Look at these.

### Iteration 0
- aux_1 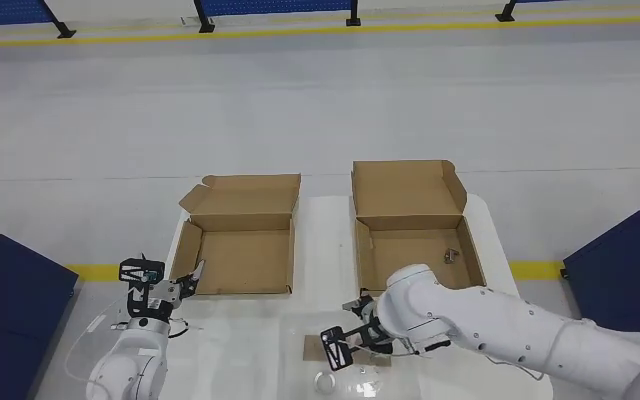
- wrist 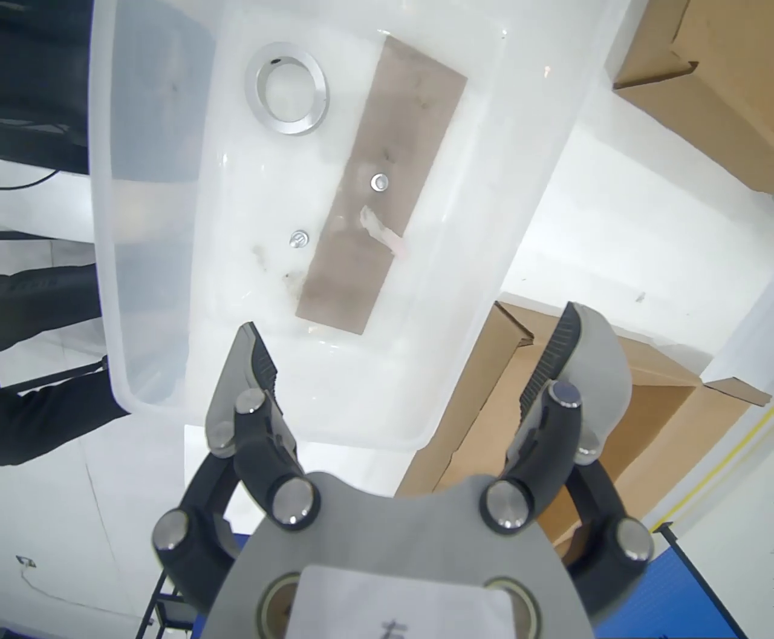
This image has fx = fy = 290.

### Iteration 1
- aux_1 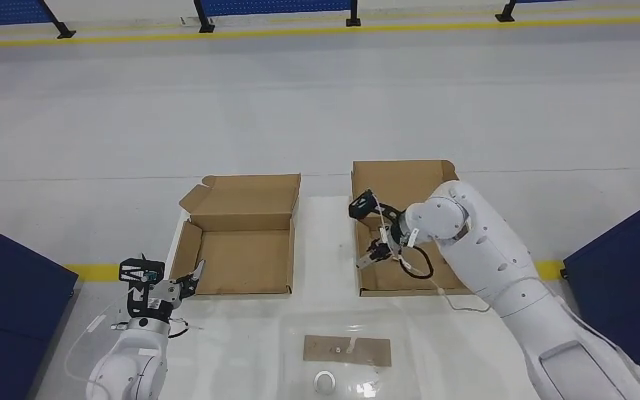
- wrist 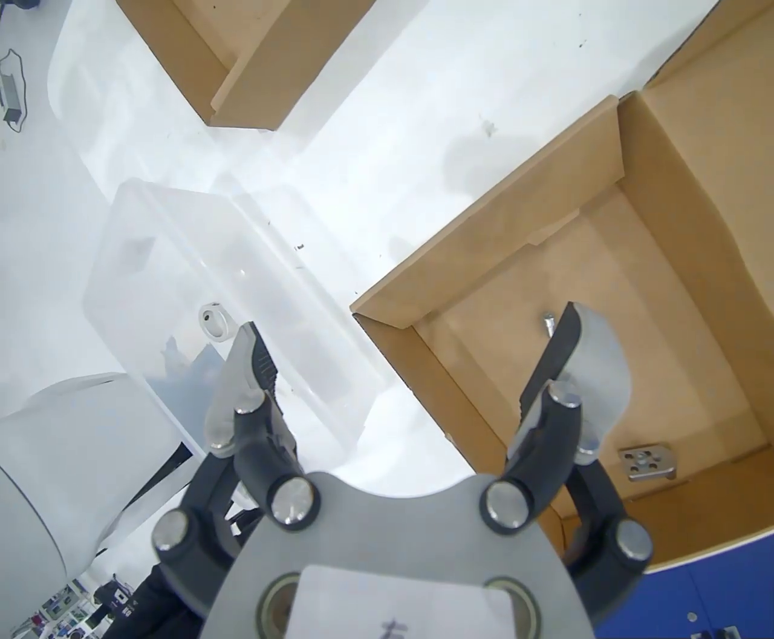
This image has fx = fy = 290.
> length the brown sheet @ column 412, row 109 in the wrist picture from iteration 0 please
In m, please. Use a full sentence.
The longest measurement of the brown sheet @ column 412, row 109 in the wrist picture from iteration 0 is around 0.216 m.
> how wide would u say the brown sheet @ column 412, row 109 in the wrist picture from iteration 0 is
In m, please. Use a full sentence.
To grasp the brown sheet @ column 412, row 109 in the wrist picture from iteration 0, the gripper must open about 0.059 m.
